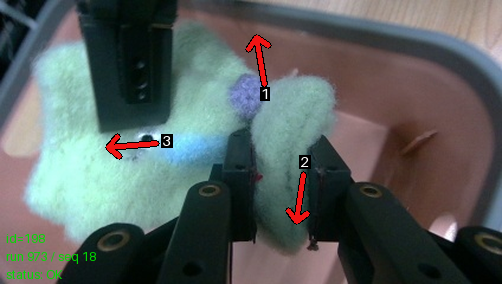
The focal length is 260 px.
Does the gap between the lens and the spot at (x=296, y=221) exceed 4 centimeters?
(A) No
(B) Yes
B
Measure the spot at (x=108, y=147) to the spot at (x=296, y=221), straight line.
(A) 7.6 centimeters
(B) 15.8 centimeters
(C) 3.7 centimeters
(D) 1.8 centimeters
A
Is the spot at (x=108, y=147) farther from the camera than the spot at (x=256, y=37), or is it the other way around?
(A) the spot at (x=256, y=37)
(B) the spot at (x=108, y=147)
A
